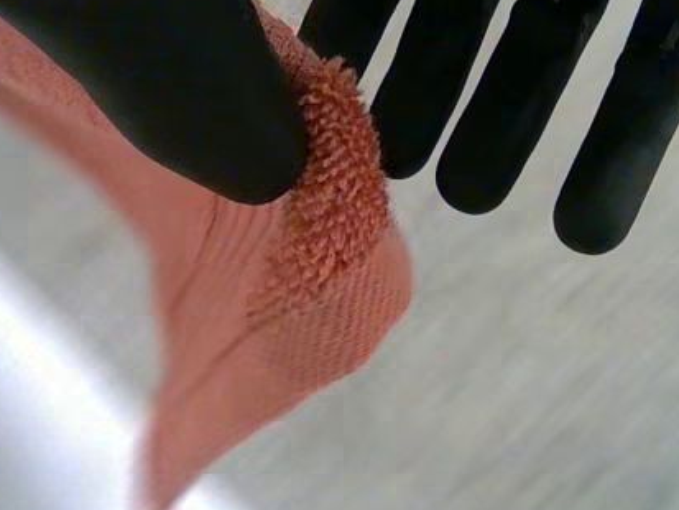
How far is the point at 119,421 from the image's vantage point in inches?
21.55

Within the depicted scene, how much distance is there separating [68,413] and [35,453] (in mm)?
59

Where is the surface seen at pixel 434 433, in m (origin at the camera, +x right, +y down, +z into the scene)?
(0.082, 0.151, 0.552)

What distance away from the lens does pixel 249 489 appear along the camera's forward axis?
0.574 m

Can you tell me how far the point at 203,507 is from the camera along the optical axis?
1.763 feet

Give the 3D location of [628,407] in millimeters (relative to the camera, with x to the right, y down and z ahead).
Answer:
(241, 127, 525)

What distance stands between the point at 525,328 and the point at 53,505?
0.365 metres

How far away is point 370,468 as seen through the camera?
22.15 inches

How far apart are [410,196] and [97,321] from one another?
29.5 centimetres

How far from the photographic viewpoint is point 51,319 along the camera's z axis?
59.1cm

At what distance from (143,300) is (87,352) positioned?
0.069m

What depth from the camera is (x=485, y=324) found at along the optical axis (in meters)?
0.539

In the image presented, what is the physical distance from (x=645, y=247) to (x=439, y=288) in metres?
0.172

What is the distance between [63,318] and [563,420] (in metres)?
0.442

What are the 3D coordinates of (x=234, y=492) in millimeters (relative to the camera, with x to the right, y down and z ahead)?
(-90, 205, 575)

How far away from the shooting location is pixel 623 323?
52.0 cm

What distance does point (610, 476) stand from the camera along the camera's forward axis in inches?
20.94

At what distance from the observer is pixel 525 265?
1.737 feet
